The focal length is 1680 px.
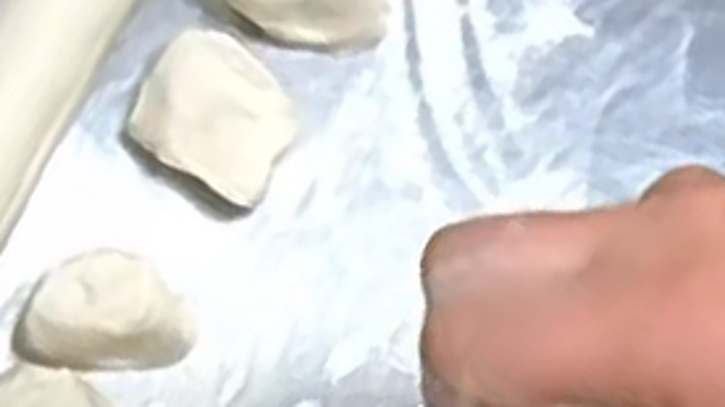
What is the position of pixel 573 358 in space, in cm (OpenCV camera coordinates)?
(3.9, 2.9, 31.3)

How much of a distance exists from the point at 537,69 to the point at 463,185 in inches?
1.92

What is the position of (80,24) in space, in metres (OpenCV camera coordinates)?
(-0.092, -0.058, 0.543)

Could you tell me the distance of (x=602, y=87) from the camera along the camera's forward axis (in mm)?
599

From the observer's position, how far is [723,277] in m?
0.316

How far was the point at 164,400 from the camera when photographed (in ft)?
1.819

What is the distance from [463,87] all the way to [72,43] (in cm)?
14.1

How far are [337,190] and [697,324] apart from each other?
0.279 m

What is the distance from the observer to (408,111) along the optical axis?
1.937 feet

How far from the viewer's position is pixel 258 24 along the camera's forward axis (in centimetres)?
57.5

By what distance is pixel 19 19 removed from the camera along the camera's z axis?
0.554m

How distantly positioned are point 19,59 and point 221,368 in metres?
0.123

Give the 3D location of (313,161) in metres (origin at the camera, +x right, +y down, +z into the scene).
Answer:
(-0.017, -0.014, 0.580)

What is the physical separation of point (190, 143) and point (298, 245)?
0.055 m

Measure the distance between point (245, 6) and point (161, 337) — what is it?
0.117 meters

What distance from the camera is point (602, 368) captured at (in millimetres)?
313

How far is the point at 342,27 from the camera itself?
0.571 meters

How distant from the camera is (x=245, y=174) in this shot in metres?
0.549
